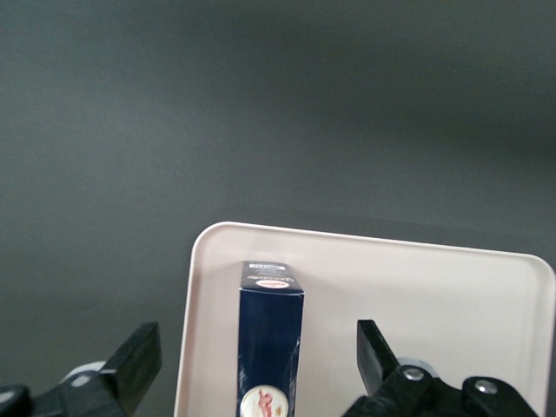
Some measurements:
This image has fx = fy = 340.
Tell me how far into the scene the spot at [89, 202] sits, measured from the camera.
approx. 13.3 inches
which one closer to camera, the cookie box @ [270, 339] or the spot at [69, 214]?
the cookie box @ [270, 339]
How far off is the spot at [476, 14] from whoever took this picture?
approx. 14.3 inches
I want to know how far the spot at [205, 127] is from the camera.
approx. 13.7 inches
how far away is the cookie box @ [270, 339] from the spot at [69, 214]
approx. 9.8 inches
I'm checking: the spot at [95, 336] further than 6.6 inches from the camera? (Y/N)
Y
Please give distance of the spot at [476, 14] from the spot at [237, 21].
approx. 10.2 inches
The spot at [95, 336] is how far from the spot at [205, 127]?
approx. 9.5 inches
